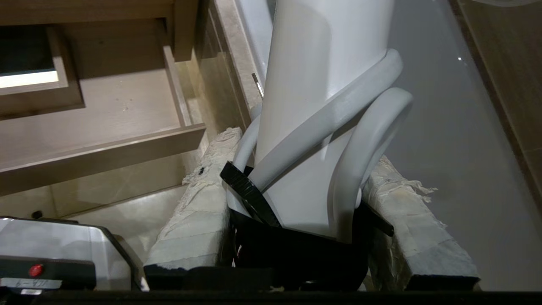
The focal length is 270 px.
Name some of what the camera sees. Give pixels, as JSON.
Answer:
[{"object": "white cord", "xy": [369, 140]}, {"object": "hair dryer", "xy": [322, 85]}, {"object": "black tie", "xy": [248, 192]}, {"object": "drawer", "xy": [119, 110]}]

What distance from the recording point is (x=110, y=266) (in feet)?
2.272

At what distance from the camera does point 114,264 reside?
696 mm

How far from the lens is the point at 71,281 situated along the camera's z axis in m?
0.658
